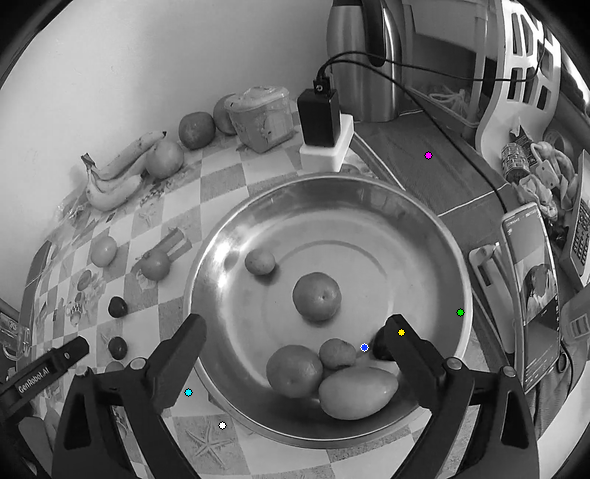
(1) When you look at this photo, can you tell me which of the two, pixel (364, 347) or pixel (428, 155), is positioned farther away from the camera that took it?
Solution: Pixel (428, 155).
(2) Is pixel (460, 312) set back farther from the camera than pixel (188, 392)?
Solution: No.
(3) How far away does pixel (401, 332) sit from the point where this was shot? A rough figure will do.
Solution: 9 centimetres.
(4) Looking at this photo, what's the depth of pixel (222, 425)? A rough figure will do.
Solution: 14 centimetres.
